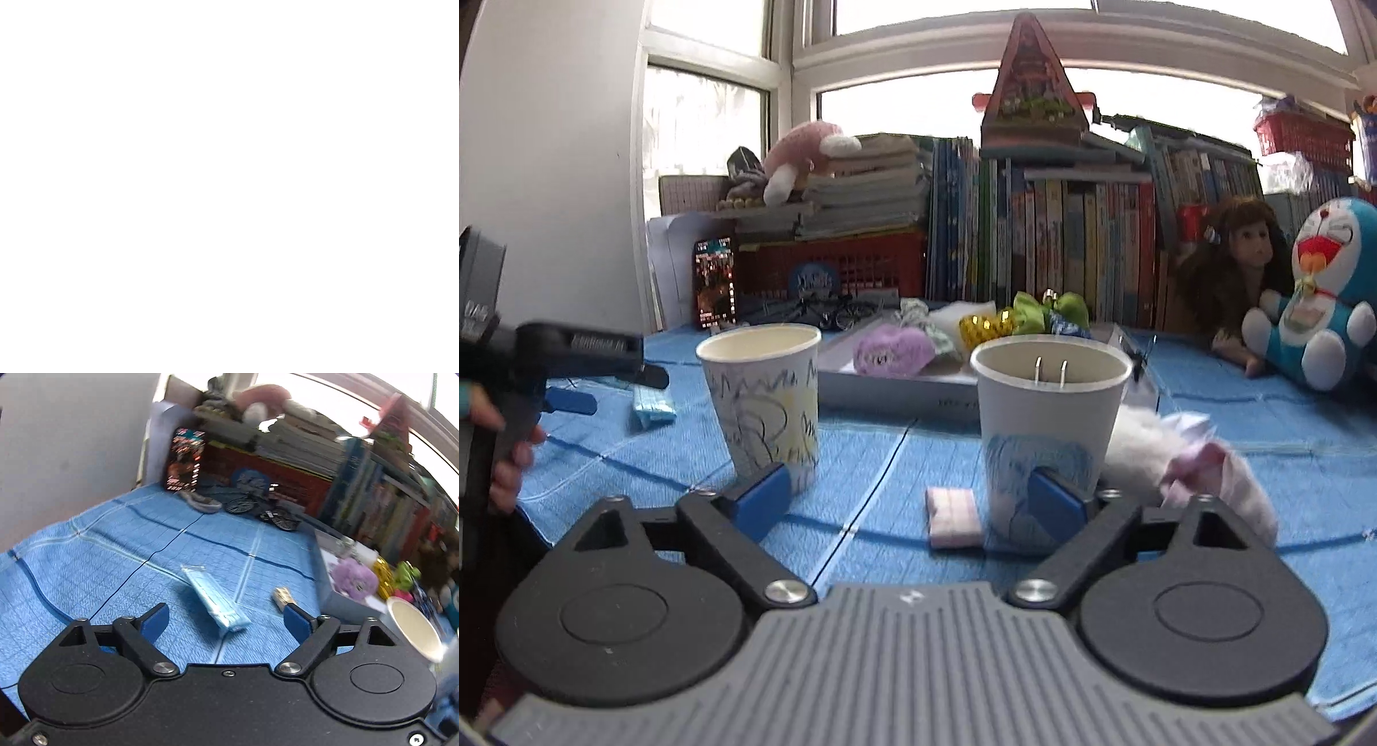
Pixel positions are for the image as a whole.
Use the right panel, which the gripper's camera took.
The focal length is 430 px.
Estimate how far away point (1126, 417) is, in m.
0.23
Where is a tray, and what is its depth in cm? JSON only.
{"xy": [896, 396], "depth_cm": 33.3}
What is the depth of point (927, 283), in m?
0.67
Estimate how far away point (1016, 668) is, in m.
0.04
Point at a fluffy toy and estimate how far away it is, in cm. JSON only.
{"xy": [1188, 465], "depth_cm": 17.7}
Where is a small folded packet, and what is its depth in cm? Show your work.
Pixel: (954, 517)
Edges: (926, 520), (980, 517)
Size in pixels = √((980 − 926)² + (520 − 517)²) = 54 px
True size ≈ 2.8 cm
Distance = focal length × true size / size in pixels = 430 × 2.8 / 54 = 22.3 cm
